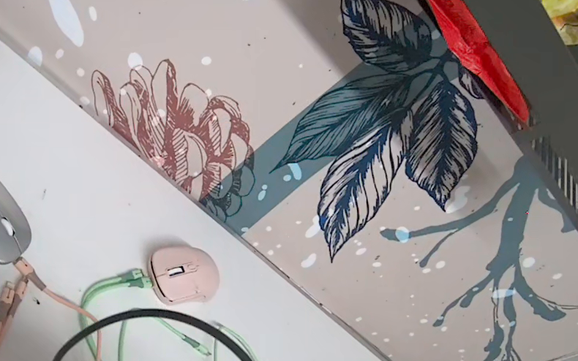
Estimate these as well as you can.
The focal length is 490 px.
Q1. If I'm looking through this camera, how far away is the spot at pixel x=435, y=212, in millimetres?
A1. 775 mm

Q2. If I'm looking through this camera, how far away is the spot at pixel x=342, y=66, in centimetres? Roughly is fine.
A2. 63 cm

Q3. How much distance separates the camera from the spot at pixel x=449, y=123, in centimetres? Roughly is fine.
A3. 69 cm

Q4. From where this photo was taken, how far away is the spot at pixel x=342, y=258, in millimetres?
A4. 808 mm

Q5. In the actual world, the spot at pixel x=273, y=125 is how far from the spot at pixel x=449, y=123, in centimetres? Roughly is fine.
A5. 21 cm

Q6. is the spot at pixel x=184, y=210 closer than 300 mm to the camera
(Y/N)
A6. N

